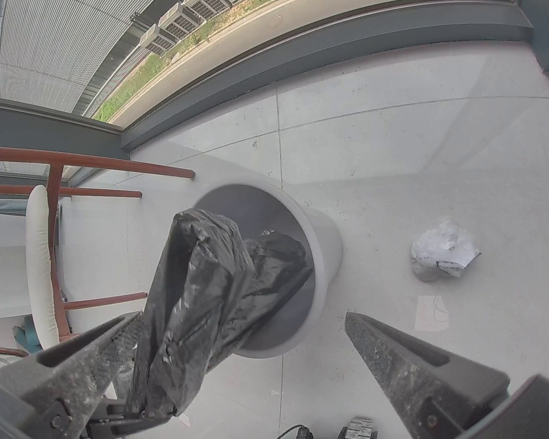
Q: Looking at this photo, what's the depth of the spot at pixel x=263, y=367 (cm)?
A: 50.2cm, roughly.
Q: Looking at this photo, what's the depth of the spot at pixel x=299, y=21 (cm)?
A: 37.8cm, roughly.
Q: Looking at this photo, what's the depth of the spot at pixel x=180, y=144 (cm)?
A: 65.7cm, roughly.
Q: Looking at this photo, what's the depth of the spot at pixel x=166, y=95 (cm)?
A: 62.3cm, roughly.
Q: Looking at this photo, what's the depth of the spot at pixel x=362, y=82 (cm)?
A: 39.4cm, roughly.
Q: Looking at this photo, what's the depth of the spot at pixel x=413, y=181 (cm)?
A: 36.0cm, roughly.
